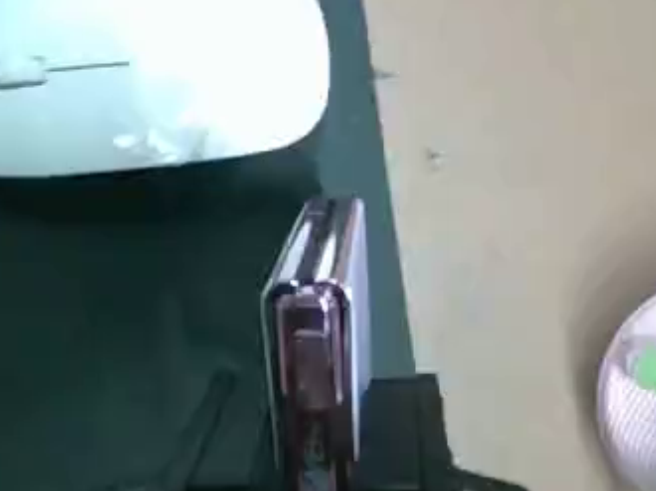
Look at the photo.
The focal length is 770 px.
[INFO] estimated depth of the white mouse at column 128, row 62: 20.9 centimetres
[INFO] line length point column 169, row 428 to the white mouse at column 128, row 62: 11.5 centimetres
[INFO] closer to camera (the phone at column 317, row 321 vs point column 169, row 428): The phone at column 317, row 321
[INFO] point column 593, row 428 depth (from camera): 28.3 centimetres
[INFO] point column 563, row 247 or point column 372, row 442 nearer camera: Point column 372, row 442
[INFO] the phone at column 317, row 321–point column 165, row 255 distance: 13.5 centimetres
